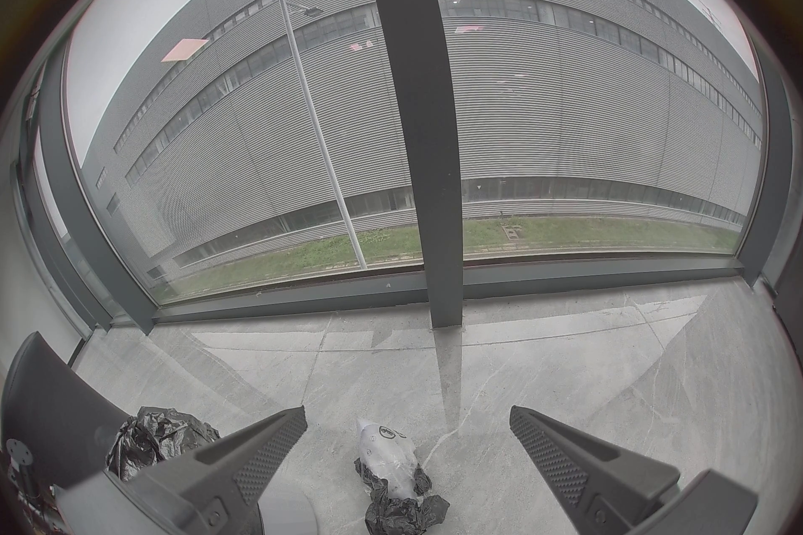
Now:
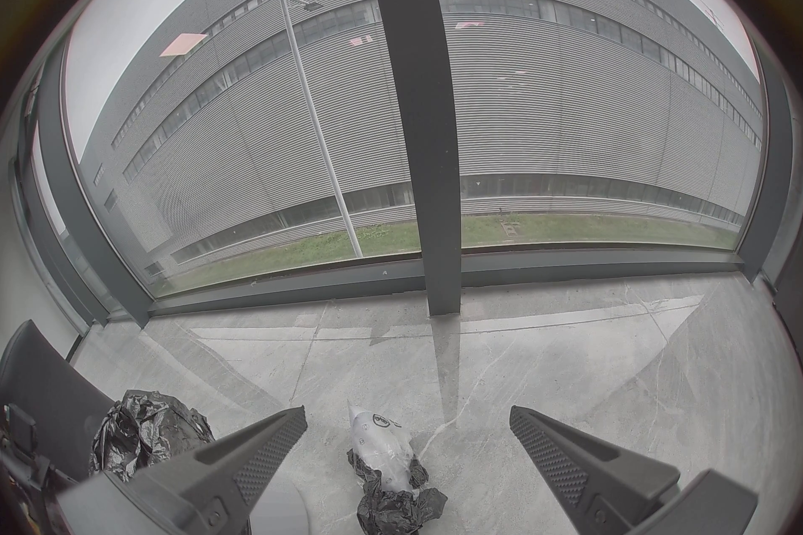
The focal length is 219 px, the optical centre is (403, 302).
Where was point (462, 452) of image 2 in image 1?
[463, 461]
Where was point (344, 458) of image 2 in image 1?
[351, 466]
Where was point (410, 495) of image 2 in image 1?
[415, 502]
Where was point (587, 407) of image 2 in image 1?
[584, 417]
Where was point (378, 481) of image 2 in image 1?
[385, 489]
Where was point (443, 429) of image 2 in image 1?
[446, 439]
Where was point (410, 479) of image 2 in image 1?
[414, 487]
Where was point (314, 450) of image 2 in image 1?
[322, 458]
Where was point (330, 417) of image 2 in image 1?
[337, 427]
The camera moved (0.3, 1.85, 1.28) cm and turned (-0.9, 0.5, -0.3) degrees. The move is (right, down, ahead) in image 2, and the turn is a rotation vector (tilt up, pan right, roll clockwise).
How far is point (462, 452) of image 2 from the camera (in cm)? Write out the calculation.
Match in image 1: (463, 461)
Lens distortion: too large to triangulate
Estimated depth ≈ 25.2 cm
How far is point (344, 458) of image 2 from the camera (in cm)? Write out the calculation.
Match in image 1: (351, 466)
Lens distortion: too large to triangulate
Estimated depth ≈ 27.1 cm
